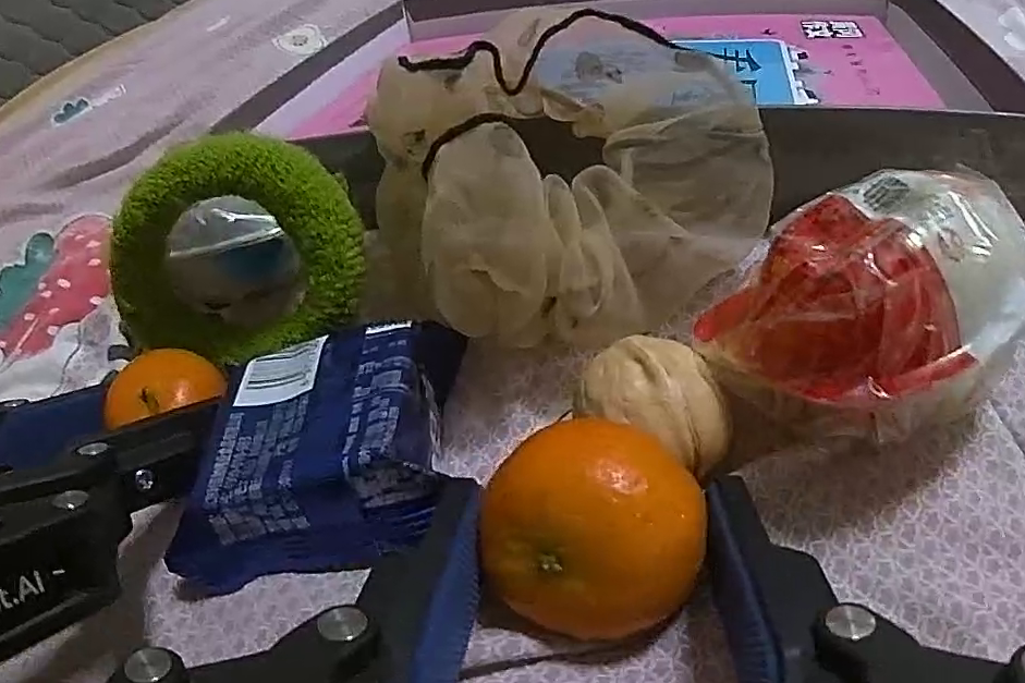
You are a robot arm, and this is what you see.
In this image, the depth of the orange near (590, 522) is roughly 9.9 centimeters.
The orange near (590, 522) is roughly 3.7 centimeters across.
